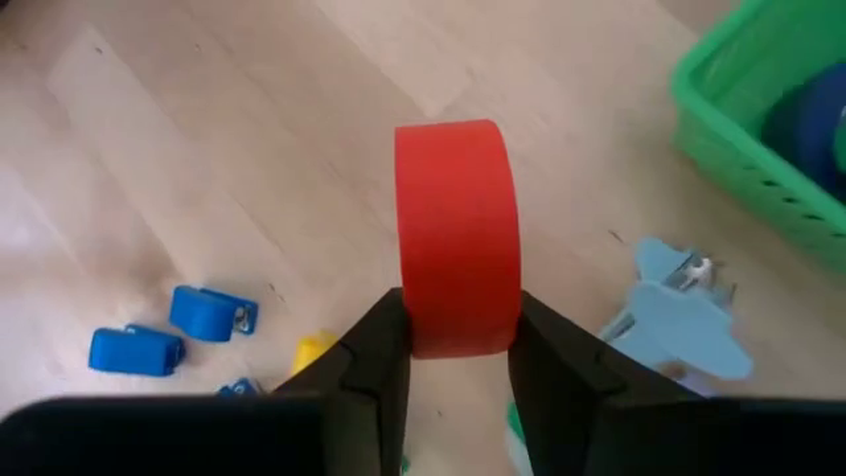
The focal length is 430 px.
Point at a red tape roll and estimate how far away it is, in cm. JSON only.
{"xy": [456, 204], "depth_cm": 8.3}
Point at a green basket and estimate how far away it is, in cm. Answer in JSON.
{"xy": [780, 40], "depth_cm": 14.8}
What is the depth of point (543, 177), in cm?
17.4
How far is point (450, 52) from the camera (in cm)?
18.6
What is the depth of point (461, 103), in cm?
18.4
